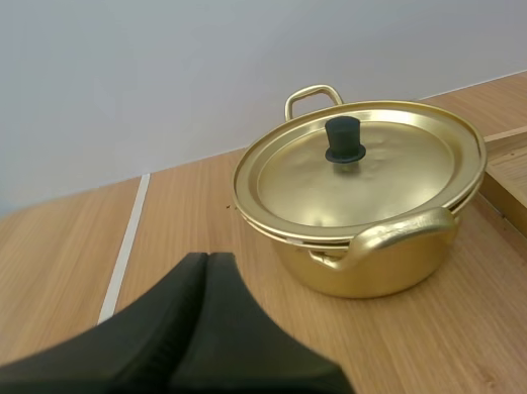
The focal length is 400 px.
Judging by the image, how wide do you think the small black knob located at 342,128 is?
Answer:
approx. 0.020 m
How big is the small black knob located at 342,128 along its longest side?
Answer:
approx. 0.031 m
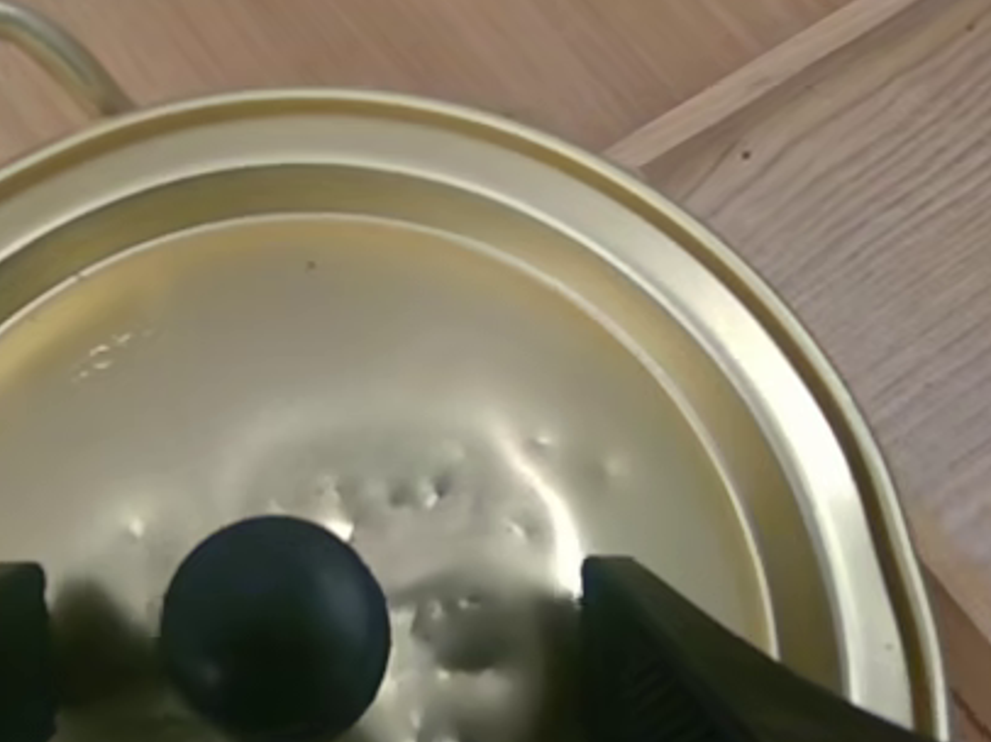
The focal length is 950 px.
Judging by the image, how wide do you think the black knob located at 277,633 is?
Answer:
approx. 0.026 m
